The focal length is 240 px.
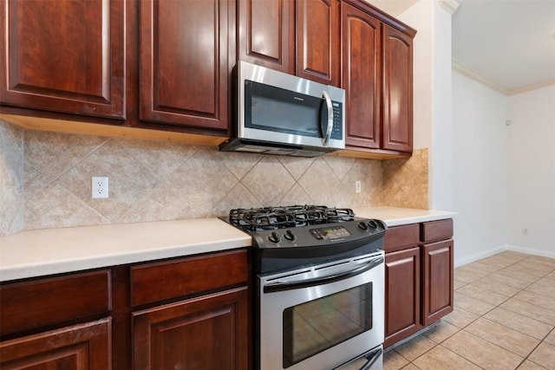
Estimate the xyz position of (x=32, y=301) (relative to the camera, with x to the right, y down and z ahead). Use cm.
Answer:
(-72, 34, 71)

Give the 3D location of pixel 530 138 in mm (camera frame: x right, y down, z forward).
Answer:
(4158, -770, 3979)

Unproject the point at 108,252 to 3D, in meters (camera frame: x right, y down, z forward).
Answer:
(-0.57, 0.23, 0.82)

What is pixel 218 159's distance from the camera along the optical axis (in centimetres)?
163

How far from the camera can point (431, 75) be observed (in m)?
2.12

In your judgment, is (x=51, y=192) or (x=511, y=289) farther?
(x=511, y=289)

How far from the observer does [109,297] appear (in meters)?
0.82

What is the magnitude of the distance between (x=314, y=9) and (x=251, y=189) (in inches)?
50.1

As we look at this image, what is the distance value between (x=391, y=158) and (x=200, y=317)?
215 cm

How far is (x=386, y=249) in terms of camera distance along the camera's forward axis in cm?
157

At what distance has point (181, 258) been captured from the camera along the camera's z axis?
3.02ft

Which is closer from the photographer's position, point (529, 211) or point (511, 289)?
point (511, 289)

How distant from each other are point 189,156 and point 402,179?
6.31 ft

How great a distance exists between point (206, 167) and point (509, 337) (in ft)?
8.58

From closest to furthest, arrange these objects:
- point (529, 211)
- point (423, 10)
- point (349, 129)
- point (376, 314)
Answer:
point (376, 314), point (349, 129), point (423, 10), point (529, 211)

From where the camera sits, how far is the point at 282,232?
112 cm

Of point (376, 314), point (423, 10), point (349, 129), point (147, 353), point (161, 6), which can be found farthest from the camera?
point (423, 10)

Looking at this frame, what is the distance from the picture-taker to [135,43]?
1.11 meters

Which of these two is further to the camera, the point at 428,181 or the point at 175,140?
the point at 428,181

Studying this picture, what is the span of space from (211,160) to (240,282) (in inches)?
33.6

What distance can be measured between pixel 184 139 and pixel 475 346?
249 cm

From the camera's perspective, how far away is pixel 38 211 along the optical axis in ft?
3.88

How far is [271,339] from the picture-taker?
42.4 inches
